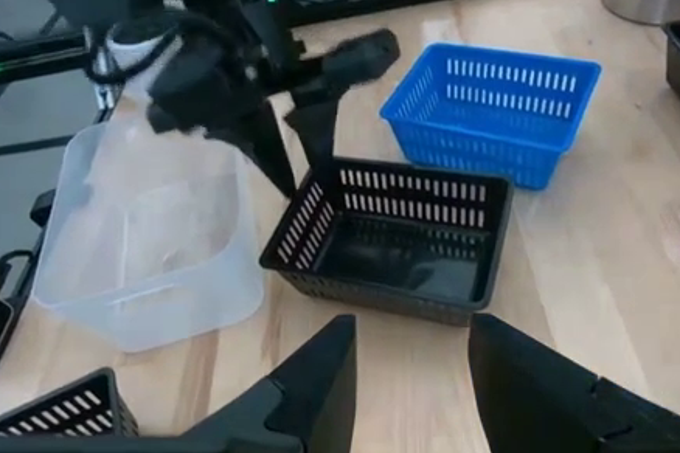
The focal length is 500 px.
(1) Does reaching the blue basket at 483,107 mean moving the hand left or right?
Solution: right
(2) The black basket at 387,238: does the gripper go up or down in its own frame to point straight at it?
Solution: down
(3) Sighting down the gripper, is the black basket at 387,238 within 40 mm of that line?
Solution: No.
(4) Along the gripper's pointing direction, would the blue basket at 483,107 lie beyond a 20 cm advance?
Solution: Yes.
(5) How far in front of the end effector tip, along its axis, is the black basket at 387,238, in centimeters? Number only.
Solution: 28
